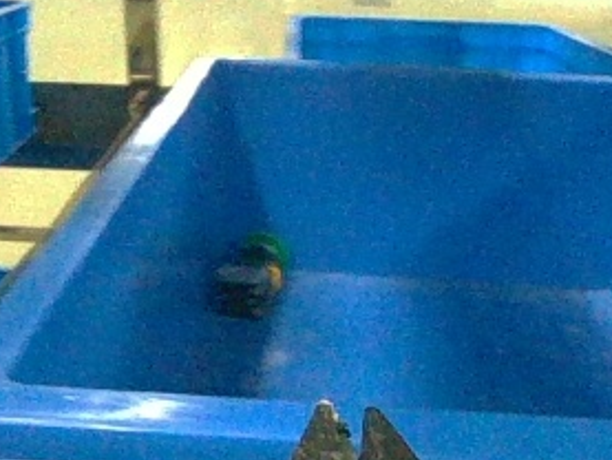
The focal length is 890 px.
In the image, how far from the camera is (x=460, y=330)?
645 mm

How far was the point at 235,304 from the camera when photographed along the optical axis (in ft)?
2.08

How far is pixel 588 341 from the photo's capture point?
0.64 metres

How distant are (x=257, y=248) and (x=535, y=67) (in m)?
0.57

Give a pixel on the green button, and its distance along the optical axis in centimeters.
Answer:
[252, 273], 63.7 centimeters

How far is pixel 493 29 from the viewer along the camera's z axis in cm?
110.8

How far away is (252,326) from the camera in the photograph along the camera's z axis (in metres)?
0.63

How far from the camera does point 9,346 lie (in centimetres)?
25.1

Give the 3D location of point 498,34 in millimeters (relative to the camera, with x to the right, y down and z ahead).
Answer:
(236, -243, 1109)

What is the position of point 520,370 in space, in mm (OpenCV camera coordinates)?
(143, 95, 602)

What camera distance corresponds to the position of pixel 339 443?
94 mm

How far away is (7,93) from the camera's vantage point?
994 mm
